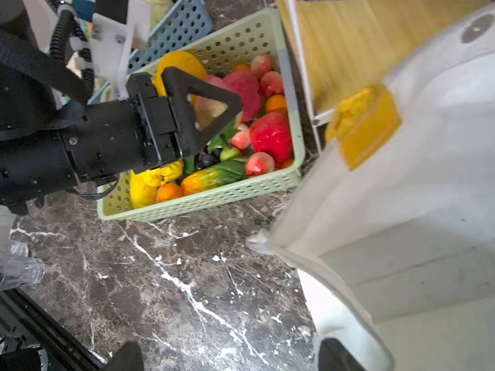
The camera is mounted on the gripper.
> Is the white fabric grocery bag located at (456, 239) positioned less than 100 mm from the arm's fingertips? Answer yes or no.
no
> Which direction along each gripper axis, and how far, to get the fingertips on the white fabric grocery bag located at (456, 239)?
241 mm to the right / 69 mm down / 168 mm forward
